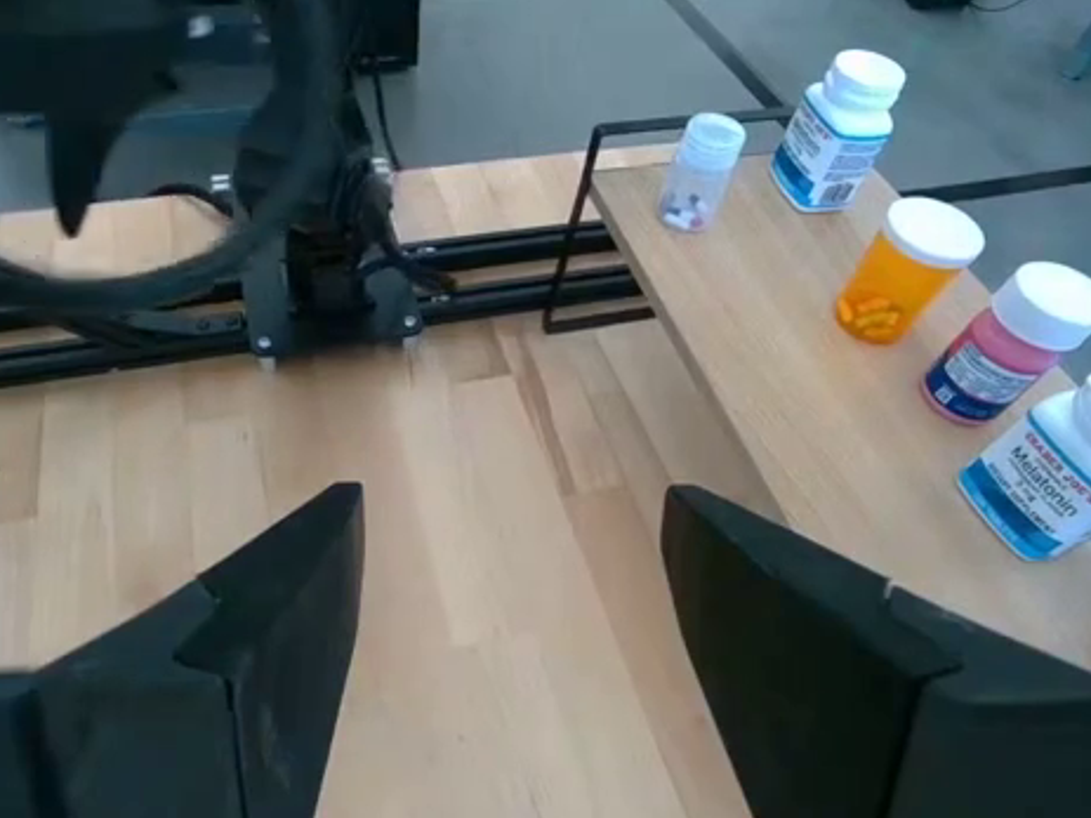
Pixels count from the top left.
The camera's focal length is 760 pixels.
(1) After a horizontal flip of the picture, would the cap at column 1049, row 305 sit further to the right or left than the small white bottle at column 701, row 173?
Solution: left
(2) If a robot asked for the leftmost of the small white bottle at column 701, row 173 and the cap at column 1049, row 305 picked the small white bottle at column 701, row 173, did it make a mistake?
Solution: no
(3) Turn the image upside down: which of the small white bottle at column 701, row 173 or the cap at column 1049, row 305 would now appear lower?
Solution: the small white bottle
